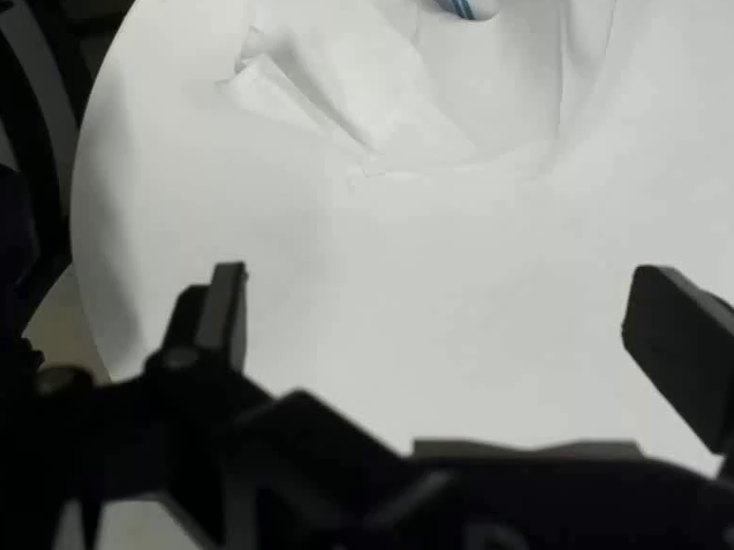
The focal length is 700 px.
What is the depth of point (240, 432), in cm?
9.3
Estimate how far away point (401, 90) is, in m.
0.53
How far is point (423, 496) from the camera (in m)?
0.08
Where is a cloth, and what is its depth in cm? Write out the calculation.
Pixel: (426, 43)
Opposite edges: (253, 19), (611, 19)
Apparent size = 611 - 253 = 358 px
True size ≈ 26.3 cm
Distance from the camera = focal length × true size / apparent size = 700 × 26.3 / 358 = 51.4 cm
